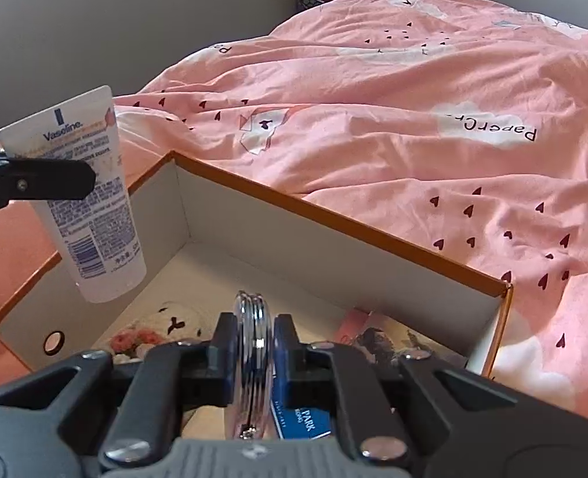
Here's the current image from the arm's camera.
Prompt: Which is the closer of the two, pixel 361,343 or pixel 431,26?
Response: Pixel 361,343

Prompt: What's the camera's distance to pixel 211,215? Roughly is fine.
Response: 40 cm

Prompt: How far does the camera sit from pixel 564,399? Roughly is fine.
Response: 28 cm

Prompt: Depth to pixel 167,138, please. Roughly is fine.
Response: 53 cm

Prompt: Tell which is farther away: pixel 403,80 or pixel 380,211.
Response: Pixel 403,80

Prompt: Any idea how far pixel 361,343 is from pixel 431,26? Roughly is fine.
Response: 81 cm

